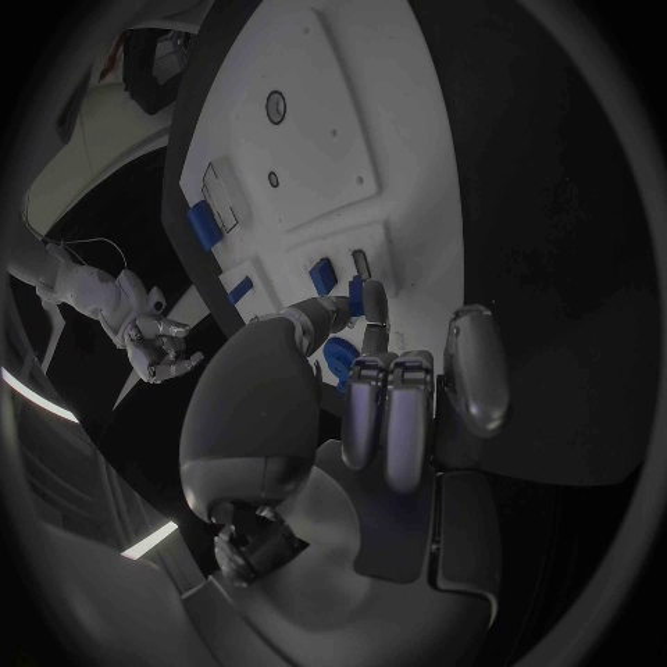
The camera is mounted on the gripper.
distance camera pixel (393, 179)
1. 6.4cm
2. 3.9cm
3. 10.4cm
3.
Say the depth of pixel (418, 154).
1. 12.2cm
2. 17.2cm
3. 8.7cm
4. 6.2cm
3.
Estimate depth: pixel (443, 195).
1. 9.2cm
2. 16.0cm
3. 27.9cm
1.
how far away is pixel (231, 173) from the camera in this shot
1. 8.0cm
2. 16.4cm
2.
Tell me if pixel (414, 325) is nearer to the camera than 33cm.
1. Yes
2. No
1.
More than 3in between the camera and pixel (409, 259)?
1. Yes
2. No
1.
